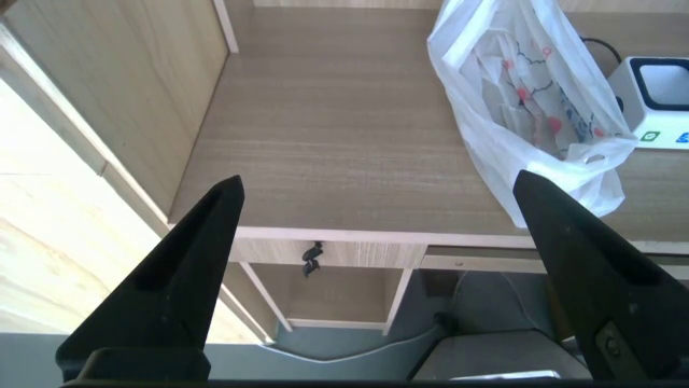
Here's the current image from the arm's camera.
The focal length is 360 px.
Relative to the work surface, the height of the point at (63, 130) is 6.4 in.
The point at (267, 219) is 0.0 in above the work surface.
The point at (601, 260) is 11.3 in above the work surface.
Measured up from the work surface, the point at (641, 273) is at 11.4 in.
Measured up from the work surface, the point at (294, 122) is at 0.0 in.
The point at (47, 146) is 5.9 in above the work surface.
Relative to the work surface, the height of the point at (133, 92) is 5.1 in.
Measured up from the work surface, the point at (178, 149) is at 1.1 in.
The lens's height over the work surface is 14.3 in.
